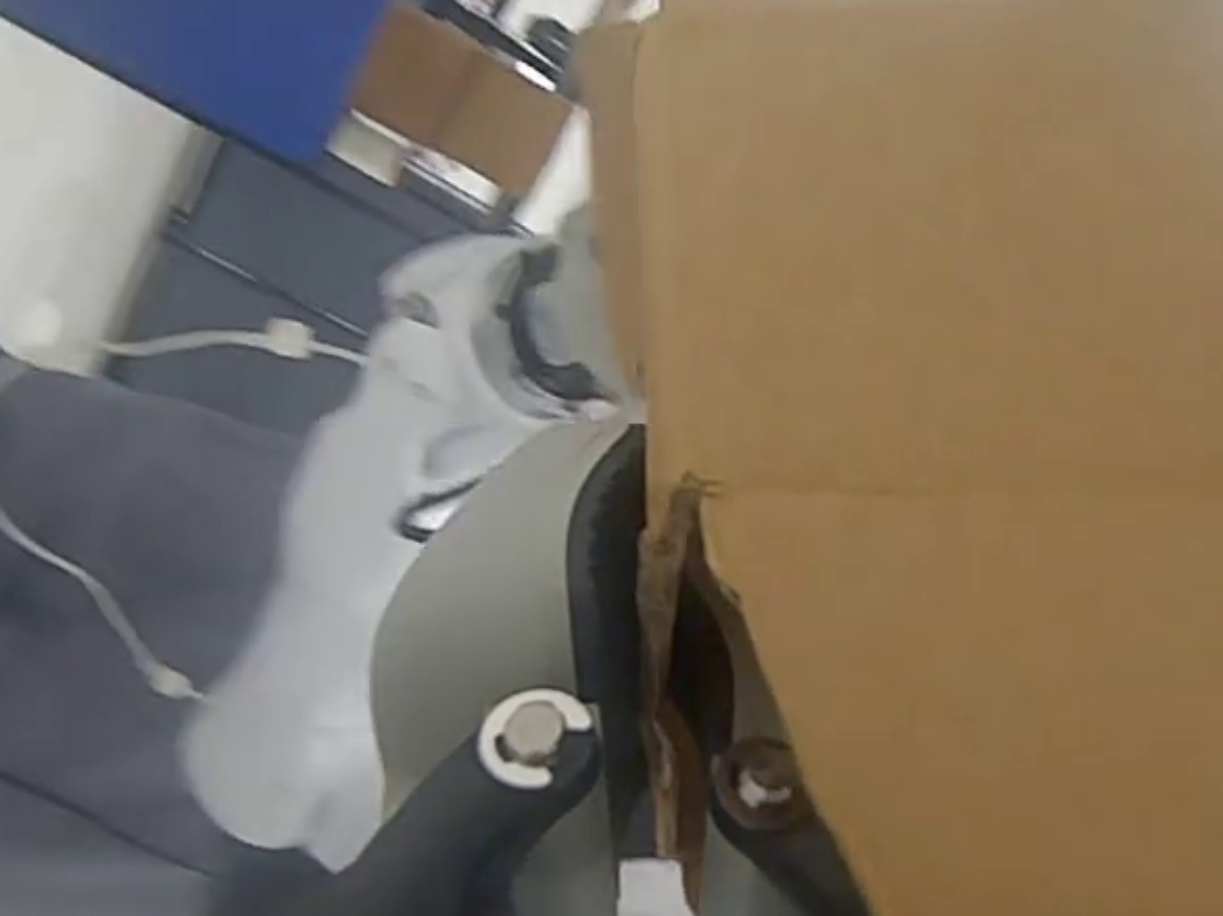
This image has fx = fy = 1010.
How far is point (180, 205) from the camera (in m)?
3.759
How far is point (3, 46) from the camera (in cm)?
215.5
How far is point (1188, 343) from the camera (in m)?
0.099
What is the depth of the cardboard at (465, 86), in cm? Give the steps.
Actual span ≈ 8.1 cm
Opposite edges: (432, 149), (486, 49)
Apparent span = √((486 - 432)² + (149 - 49)²) = 114 px
Distance = focal length × actual span / apparent span = 1010 × 8.1 / 114 = 71.8 cm
